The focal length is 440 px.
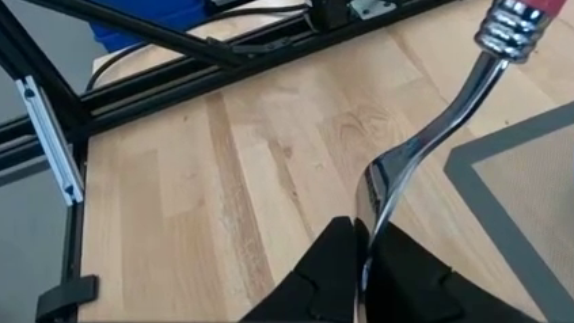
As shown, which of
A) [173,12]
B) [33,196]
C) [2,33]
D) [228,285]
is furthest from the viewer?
[173,12]

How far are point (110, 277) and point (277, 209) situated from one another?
0.175m

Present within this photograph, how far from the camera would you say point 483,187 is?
0.392 meters

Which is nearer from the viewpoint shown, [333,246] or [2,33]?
[333,246]

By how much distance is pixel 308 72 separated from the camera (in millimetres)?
563

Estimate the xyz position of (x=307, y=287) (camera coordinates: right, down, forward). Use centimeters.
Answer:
(0.3, 1.9, 6.7)

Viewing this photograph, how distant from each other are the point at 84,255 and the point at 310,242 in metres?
0.237

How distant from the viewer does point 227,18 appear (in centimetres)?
69.4

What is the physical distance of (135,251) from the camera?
0.448 meters

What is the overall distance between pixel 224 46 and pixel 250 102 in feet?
0.257

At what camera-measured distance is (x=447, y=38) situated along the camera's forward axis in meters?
0.538

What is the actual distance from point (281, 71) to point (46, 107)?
282mm

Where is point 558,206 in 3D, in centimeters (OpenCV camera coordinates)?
(23.4, 3.9, 36.2)

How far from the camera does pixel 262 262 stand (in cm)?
40.3

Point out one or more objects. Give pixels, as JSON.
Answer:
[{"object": "ferrule", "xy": [513, 25]}]

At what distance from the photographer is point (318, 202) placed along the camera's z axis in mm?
430

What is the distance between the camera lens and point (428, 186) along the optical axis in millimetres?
409

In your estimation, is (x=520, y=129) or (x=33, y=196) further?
(x=33, y=196)
